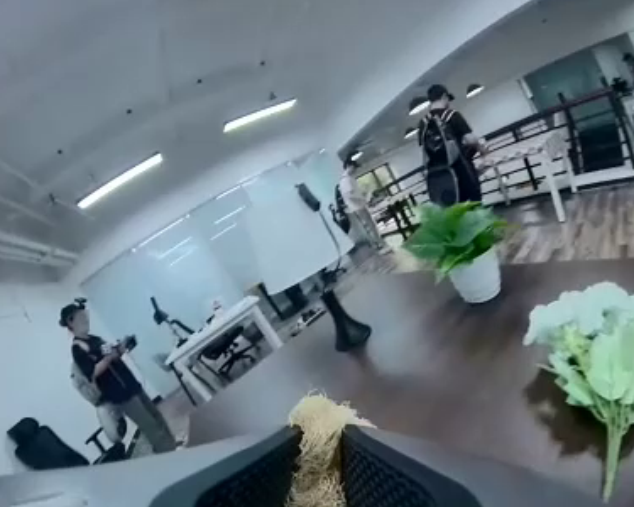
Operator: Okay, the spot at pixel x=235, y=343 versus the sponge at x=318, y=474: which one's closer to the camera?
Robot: The sponge at x=318, y=474.
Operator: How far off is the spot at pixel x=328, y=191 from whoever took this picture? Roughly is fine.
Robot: 504 cm.
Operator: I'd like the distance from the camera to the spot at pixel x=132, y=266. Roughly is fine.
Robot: 386 cm.
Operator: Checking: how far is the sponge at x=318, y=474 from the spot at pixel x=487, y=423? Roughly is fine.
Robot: 24 cm.
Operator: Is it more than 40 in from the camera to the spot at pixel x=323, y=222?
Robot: No.
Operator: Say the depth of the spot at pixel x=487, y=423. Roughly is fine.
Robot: 21 cm.
